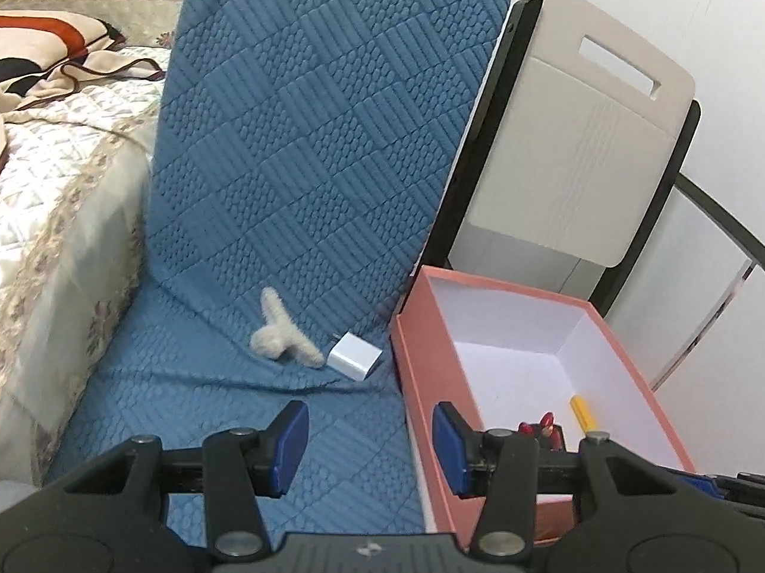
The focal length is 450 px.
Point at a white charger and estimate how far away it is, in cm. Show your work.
Location: (353, 357)
Opposite edges: (334, 346), (372, 367)
Size in the image = sqrt((372 - 334)^2 + (367 - 346)^2) = 43 px
True size: about 5.6 cm
Distance = focal length * true size / size in the image = 450 * 5.6 / 43 = 58.6 cm
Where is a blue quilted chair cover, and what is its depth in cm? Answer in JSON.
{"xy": [327, 62], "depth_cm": 45.4}
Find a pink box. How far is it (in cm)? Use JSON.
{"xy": [509, 351], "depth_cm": 71.5}
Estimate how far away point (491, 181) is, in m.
0.561
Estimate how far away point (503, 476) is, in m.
0.081
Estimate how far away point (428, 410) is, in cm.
49.5
